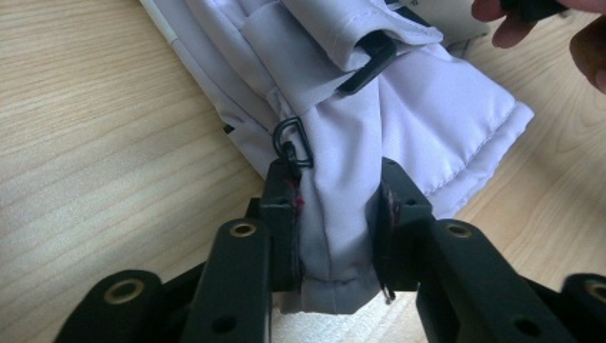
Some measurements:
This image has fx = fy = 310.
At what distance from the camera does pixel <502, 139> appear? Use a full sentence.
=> The z-distance from the camera to pixel <502, 139> is 11.5 cm.
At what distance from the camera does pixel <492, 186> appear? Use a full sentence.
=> The z-distance from the camera to pixel <492, 186> is 16.7 cm.
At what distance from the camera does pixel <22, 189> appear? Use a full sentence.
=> The z-distance from the camera to pixel <22, 189> is 9.9 cm.
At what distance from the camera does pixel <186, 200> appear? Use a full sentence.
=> The z-distance from the camera to pixel <186, 200> is 11.4 cm.
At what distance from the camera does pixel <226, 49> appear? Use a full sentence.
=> The z-distance from the camera to pixel <226, 49> is 10.0 cm.
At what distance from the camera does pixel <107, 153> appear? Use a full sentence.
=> The z-distance from the camera to pixel <107, 153> is 11.1 cm.
